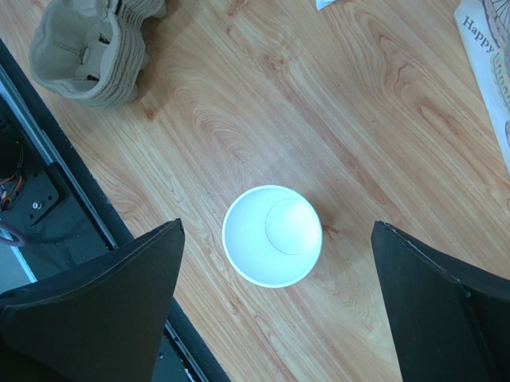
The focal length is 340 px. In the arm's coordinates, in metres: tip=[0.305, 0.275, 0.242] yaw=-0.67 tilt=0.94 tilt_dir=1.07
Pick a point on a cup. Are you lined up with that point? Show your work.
Cup: at (271, 222)
Where the gripper would land if it went straight down: (327, 213)
Offset right in the picture ≈ -0.062 m
Offset up in the picture ≈ -0.010 m
Picture right, in the arm's axes = (cos(yaw), sin(yaw)) = (cos(-0.67), sin(-0.67)) = (0.784, -0.621)
Picture up, in the arm's axes = (-sin(yaw), cos(yaw)) = (0.621, 0.784)
Move = offset right × picture right + offset up × picture up = -0.062 × (0.784, -0.621) + (-0.010) × (0.621, 0.784) = (-0.055, 0.031) m
Goal = tip + move = (0.305, 0.275) + (-0.055, 0.031) = (0.250, 0.306) m
Length of the move = √((-0.055)² + 0.031²) = 0.063 m
Lined up (within 0.02 m)? 0.063 ≥ 0.02, so no
